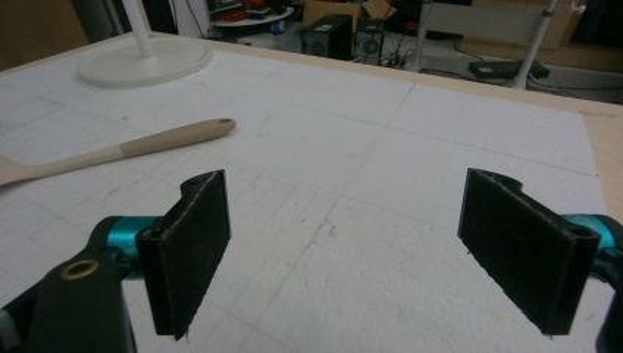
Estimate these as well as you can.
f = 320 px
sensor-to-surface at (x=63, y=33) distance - 64 in.
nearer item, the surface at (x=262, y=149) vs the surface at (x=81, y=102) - The surface at (x=262, y=149).
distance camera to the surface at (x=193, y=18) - 97 in.
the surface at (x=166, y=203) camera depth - 11 in.
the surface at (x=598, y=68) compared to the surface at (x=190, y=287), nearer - The surface at (x=190, y=287).
